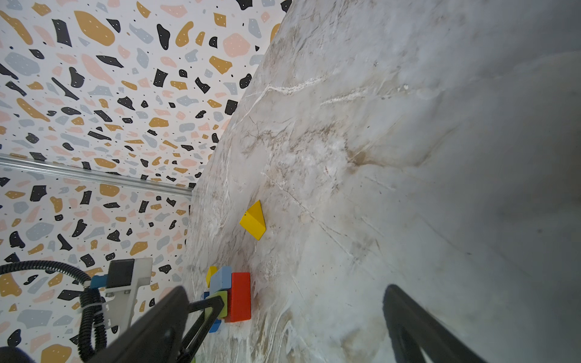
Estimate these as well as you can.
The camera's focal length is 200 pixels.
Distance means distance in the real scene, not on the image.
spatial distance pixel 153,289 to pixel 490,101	39.6 inches
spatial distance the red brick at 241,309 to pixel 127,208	31.6 inches
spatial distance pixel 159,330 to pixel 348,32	11.5 inches
